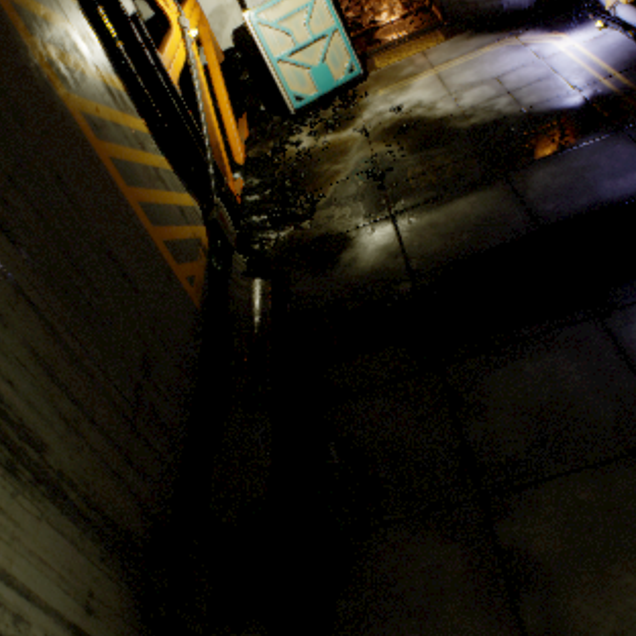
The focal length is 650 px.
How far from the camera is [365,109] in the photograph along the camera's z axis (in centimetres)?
1162

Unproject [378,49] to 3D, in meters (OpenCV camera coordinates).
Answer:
(1.25, -5.58, 13.41)

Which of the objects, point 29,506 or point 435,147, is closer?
point 29,506

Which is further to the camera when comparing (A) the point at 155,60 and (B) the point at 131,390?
(A) the point at 155,60

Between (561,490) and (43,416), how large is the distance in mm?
3616

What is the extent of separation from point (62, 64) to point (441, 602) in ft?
17.3

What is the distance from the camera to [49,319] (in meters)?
4.19

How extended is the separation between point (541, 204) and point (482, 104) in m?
3.17

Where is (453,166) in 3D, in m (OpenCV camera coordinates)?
(1.87, -2.11, 8.95)

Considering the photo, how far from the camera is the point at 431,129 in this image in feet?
32.9

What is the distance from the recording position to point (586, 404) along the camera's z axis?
5308mm

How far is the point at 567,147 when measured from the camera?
8.21 m

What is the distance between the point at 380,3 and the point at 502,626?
49.1ft

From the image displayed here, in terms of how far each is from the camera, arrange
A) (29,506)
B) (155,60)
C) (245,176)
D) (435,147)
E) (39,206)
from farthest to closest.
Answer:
1. (245,176)
2. (435,147)
3. (155,60)
4. (39,206)
5. (29,506)

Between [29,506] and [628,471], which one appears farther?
[628,471]

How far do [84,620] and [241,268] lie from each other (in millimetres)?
5559

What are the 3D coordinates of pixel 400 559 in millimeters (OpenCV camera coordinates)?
(618, 1800, 4924)

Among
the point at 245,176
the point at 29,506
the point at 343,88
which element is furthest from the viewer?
the point at 343,88

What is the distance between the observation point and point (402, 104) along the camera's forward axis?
11.0m

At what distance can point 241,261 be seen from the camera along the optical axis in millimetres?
8738

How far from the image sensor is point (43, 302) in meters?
4.18

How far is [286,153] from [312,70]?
1.97 meters

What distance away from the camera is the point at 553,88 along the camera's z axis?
375 inches
